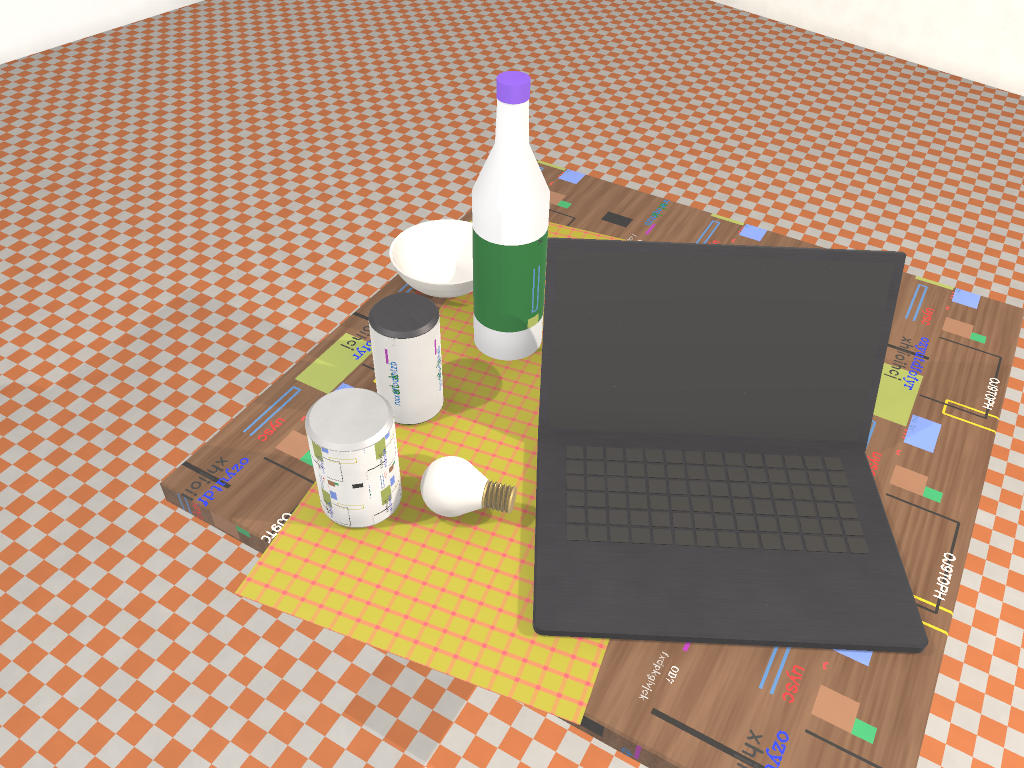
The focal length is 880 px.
Q: please estimate depth for the bulb located at column 462, row 489
a. 764 millimeters
b. 430 millimeters
A: a
Q: between the spot at column 164, row 295 and the laptop located at column 716, row 447 which is further from camera
a. the laptop located at column 716, row 447
b. the spot at column 164, row 295
A: b
Q: i need the depth for the bowl located at column 436, row 257
a. 5070 millimeters
b. 1073 millimeters
c. 2332 millimeters
A: b
Q: Judge whether the can located at column 407, row 356 lies more than 400 millimeters away from the camera.
a. Yes
b. No
A: a
Q: what depth is the spot at column 361, row 767 at
a. 1846 millimeters
b. 842 millimeters
c. 569 millimeters
d. 1247 millimeters
A: d
Q: How far off is the spot at column 361, row 767 from the laptop located at column 716, row 447?
a. 420 millimeters
b. 1339 millimeters
c. 750 millimeters
A: c
Q: If I drew a straight line from the can located at column 407, row 356 to the bowl located at column 436, row 257, how long would it be?
a. 292 millimeters
b. 530 millimeters
A: a
Q: Is the spot at column 895, row 141 out past 6000 millimeters from the camera?
a. Yes
b. No
A: b
